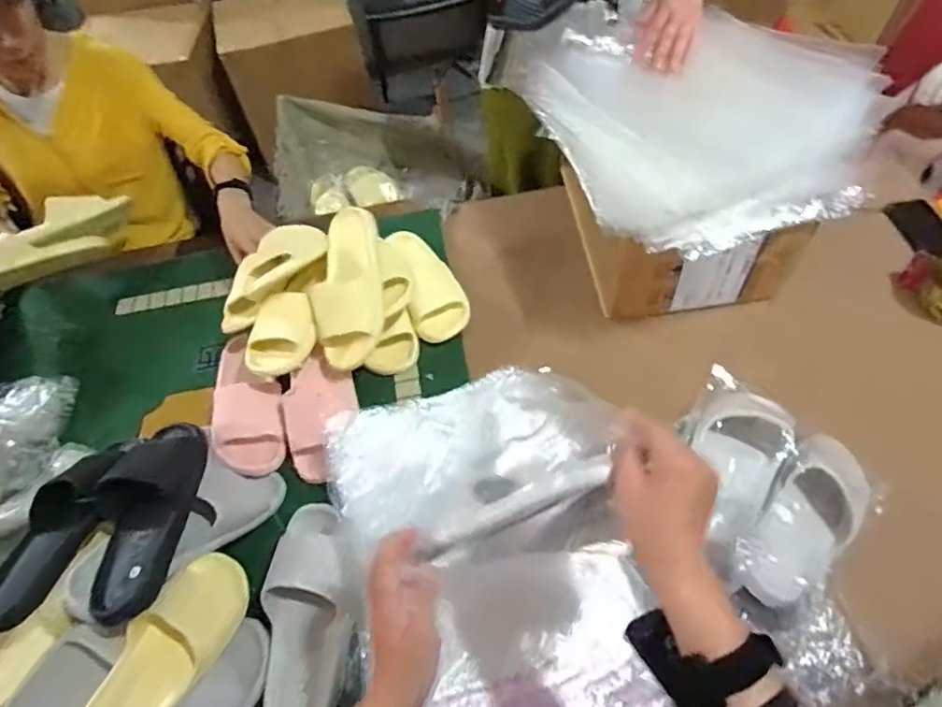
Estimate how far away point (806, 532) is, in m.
0.675
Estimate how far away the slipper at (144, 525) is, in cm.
71.0
